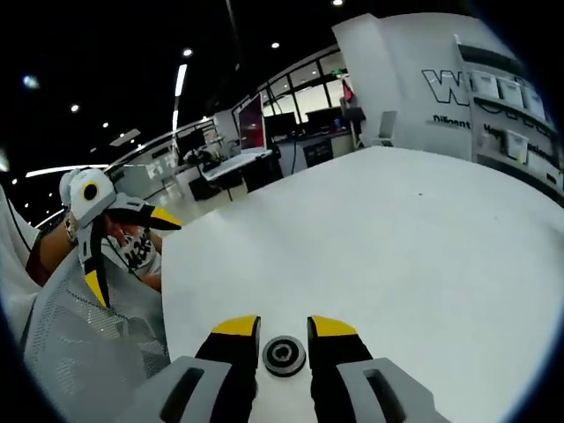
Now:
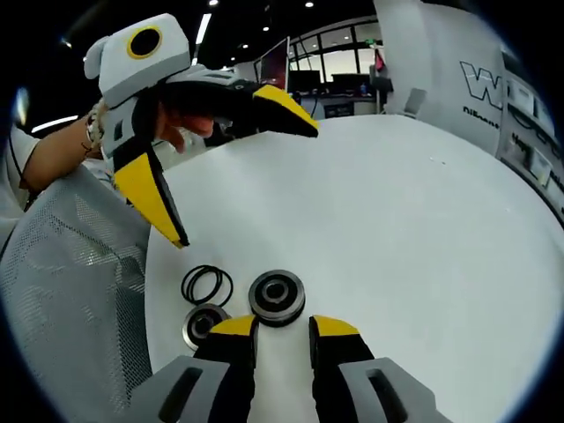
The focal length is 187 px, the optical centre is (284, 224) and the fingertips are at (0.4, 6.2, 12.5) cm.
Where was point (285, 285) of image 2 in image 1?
[289, 348]
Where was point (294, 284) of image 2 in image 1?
[296, 346]
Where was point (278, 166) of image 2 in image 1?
[267, 220]
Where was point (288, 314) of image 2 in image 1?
[293, 367]
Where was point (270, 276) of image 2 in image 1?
[278, 341]
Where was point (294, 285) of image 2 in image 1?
[296, 347]
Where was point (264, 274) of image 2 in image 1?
[273, 339]
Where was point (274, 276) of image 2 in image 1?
[280, 341]
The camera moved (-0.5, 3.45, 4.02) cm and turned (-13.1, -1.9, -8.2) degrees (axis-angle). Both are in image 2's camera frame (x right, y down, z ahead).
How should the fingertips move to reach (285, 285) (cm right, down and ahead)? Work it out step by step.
Same point in image 1: (289, 348)
Lens distortion: too large to triangulate
Depth: about 13.2 cm
Right of the camera: about 0.1 cm
Down from the camera: about 4.5 cm
Offset = (right, down, depth) - fingertips = (0.1, 4.5, 13.2) - (0.4, 6.2, 12.5) = (-0.3, -1.7, 0.7) cm
Between the fingers? maybe
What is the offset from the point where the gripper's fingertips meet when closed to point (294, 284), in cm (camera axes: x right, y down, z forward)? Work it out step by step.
Same point in image 1: (296, 346)
Lens distortion: too large to triangulate
Depth: about 13.3 cm
Right of the camera: about 0.8 cm
Down from the camera: about 4.4 cm
Offset = (right, down, depth) - fingertips = (0.8, 4.4, 13.3) - (0.4, 6.2, 12.5) = (0.4, -1.8, 0.8) cm
Between the fingers? maybe
